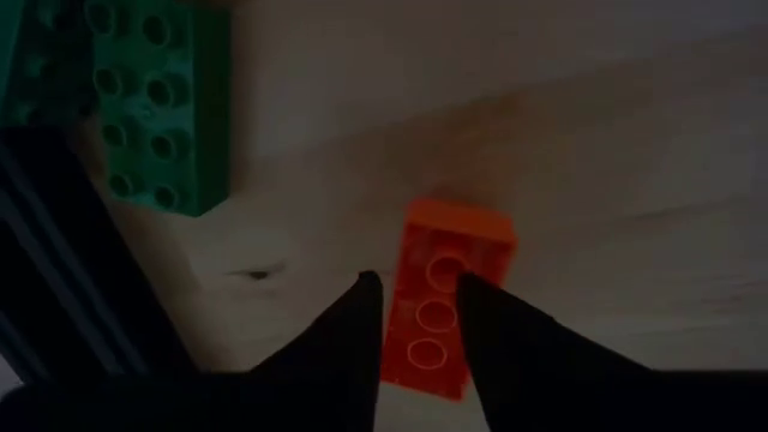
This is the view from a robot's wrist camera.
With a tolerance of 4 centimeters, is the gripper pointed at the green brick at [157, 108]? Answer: no
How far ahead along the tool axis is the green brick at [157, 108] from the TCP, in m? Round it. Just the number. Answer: 0.02
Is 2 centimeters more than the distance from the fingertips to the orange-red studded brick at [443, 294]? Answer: yes
